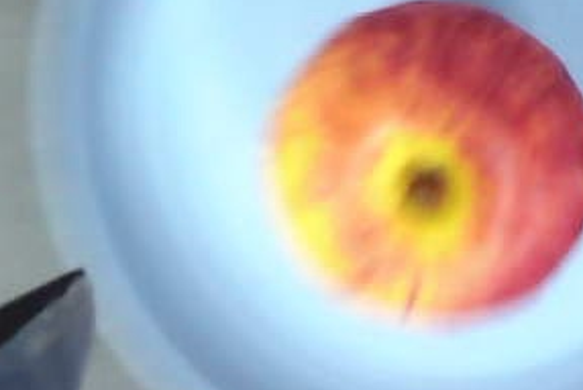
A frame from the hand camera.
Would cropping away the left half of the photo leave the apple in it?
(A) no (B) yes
B
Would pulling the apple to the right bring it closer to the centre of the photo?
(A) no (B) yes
A
